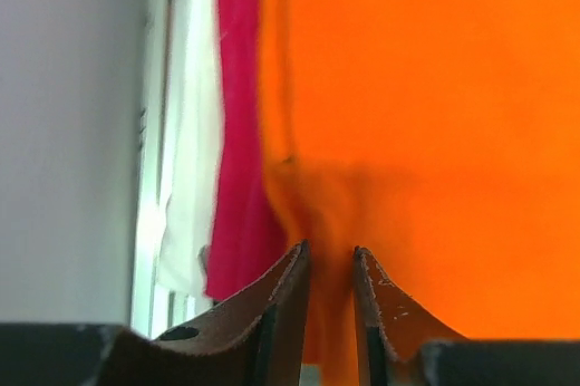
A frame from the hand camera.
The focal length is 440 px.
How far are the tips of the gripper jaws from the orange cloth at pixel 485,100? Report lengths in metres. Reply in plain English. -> Straight-line range from the fingertips to the orange cloth at pixel 485,100: 0.088 metres.
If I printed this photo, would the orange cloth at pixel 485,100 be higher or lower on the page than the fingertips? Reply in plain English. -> The orange cloth at pixel 485,100 is higher in the photo.
